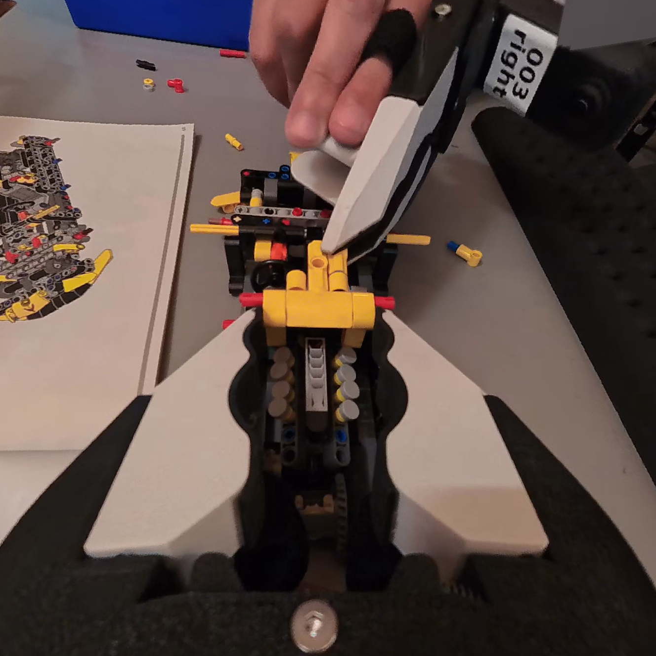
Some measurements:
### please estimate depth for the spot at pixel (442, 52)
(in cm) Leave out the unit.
16

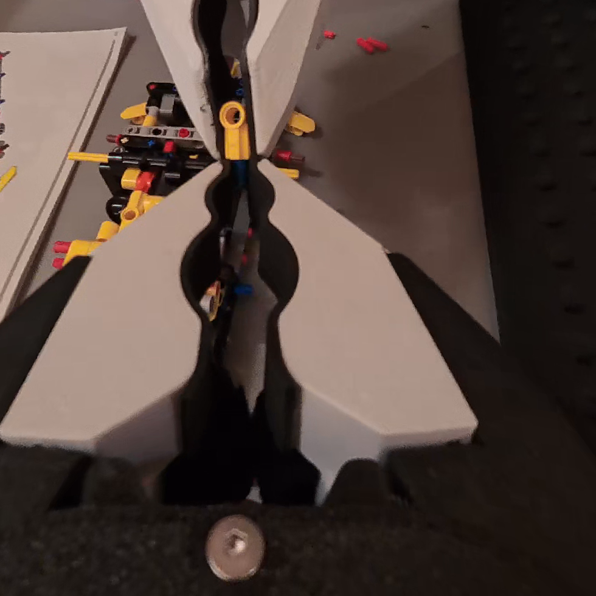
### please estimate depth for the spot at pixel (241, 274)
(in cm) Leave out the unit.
25

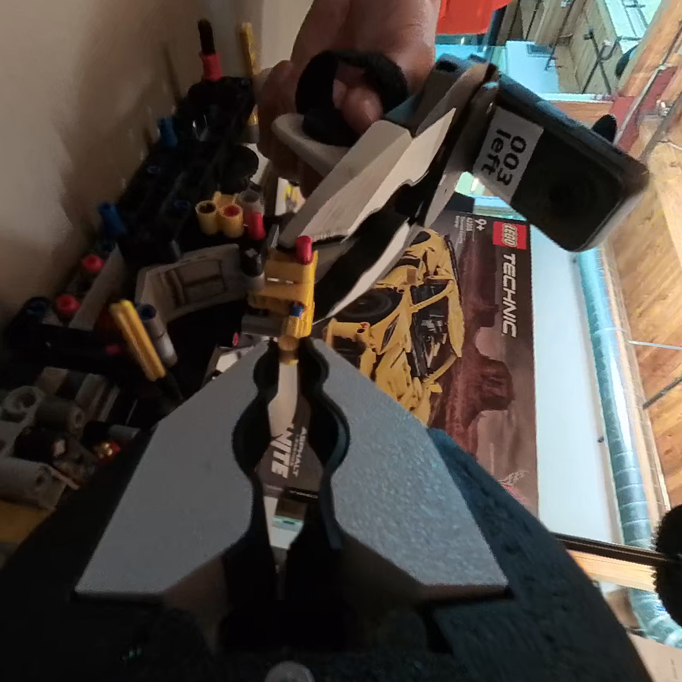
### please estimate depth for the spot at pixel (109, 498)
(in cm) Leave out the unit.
7

